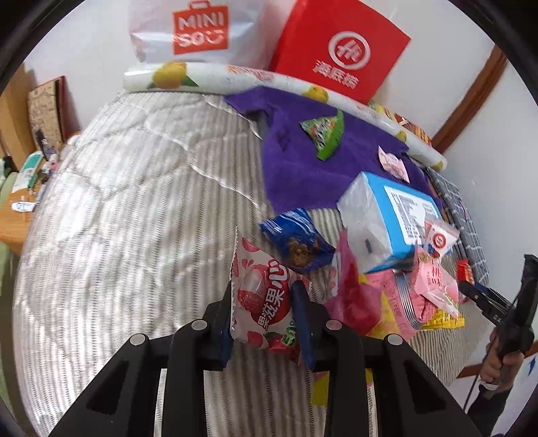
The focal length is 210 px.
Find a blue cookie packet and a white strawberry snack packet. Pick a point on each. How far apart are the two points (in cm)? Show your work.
Blue cookie packet: pixel (297, 240), depth ≈ 17.1 cm
White strawberry snack packet: pixel (258, 279), depth ≈ 10.5 cm
Gap across the image ≈ 3.5 cm
Depth gap = 17.1 - 10.5 = 6.6 cm
Total distance = √(gap across the image² + depth gap²) = √(3.5² + 6.6²) = 7.5 cm
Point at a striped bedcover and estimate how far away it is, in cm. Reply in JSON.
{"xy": [134, 218], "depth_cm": 15.0}
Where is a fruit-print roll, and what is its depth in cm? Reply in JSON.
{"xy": [208, 75], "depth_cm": 24.0}
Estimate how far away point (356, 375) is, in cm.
5.0
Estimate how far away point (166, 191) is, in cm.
17.2
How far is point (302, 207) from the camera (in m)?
0.201
